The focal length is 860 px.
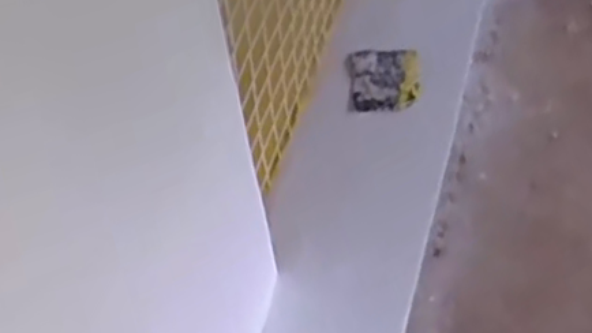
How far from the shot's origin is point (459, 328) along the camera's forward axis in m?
1.953

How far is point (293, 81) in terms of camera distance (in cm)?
135.1

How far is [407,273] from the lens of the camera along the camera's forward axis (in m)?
1.229

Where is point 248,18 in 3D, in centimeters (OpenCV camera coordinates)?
(-5.7, -18.0, 104.9)

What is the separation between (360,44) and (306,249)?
1.307ft

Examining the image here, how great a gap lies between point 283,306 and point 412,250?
0.207 m

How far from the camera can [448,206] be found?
2.136 metres

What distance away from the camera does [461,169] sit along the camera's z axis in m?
2.197

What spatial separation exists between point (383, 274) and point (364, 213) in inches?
3.81

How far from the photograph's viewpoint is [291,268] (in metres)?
1.273

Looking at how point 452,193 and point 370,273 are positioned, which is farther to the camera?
point 452,193

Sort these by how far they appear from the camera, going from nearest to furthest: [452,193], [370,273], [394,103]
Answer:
[370,273] < [394,103] < [452,193]

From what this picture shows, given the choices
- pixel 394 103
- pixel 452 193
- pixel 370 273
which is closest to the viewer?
pixel 370 273

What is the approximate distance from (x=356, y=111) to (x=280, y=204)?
0.203 meters

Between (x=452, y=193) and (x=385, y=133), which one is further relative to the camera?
(x=452, y=193)

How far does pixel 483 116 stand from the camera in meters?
2.204

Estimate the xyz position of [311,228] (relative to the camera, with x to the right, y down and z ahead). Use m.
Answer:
(0.024, 0.093, 1.283)

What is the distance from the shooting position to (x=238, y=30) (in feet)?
3.348

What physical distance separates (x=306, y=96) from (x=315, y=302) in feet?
1.166

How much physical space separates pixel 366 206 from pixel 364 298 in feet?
0.445

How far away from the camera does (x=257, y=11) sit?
107.6 cm

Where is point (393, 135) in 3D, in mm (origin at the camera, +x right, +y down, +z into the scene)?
(152, -48, 1336)

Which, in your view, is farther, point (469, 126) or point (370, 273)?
point (469, 126)
